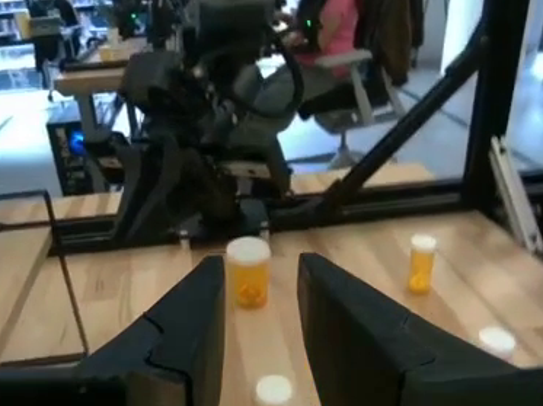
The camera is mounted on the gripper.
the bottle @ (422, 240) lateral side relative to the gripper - Right.
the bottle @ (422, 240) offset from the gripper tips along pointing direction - 36.0 cm.
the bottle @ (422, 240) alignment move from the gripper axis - 21.0 cm to the right, then 16.4 cm down.
